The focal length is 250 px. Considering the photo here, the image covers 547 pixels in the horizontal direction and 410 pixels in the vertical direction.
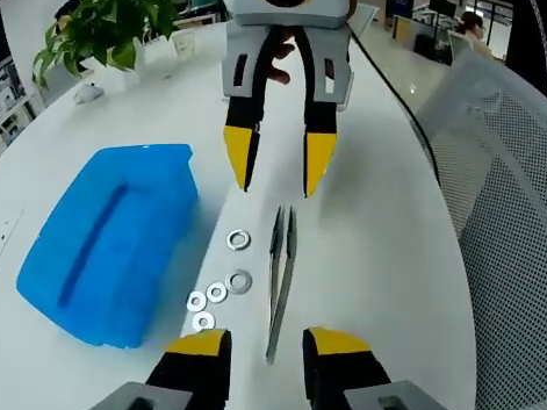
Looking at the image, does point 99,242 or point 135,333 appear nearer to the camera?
point 135,333

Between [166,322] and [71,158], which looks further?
[71,158]

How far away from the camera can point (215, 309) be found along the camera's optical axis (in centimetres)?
15.6

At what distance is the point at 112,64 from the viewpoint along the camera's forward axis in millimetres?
387

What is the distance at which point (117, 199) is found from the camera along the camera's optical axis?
0.228 metres

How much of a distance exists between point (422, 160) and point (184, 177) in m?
0.262

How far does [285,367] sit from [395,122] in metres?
0.333

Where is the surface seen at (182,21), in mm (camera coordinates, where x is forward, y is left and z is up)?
(2128, 1026, 2169)

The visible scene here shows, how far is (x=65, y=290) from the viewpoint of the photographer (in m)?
0.154

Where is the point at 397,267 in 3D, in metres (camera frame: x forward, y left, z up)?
(0.171, -0.098, -0.048)

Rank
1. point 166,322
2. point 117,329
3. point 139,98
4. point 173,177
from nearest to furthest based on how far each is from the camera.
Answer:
point 117,329
point 166,322
point 173,177
point 139,98

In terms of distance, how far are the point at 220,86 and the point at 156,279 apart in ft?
1.220

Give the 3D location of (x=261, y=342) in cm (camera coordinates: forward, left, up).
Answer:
(14.1, 0.7, -8.9)

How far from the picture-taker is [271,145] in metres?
0.276

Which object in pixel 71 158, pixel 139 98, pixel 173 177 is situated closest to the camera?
pixel 173 177

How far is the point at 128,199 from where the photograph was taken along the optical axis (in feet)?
0.745

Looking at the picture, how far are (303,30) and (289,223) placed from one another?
0.500ft

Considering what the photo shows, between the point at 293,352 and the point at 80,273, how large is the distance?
0.648 feet

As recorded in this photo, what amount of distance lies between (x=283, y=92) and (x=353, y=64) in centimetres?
25.5

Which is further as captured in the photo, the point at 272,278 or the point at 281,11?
the point at 272,278

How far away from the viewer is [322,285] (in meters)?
0.166

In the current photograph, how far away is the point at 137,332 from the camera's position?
133 mm

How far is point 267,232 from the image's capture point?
0.198 m
